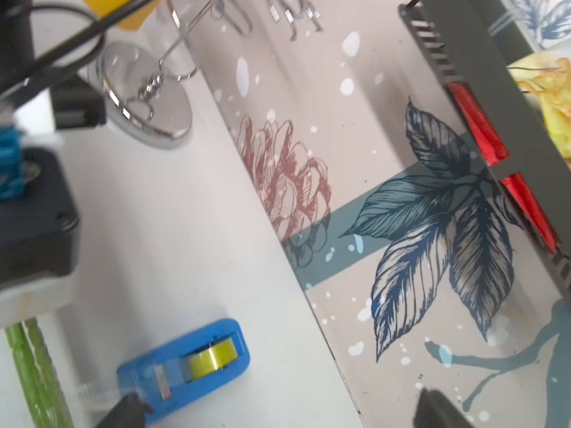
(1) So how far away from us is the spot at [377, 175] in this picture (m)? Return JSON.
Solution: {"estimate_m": 0.592}
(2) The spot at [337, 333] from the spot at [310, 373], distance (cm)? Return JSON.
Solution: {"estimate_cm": 11.4}
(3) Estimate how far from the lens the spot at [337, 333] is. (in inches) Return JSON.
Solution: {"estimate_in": 25.4}
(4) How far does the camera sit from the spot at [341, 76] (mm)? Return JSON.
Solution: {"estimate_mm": 600}
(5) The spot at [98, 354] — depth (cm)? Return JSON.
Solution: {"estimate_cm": 33.1}
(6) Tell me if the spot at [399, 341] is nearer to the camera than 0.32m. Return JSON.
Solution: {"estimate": false}
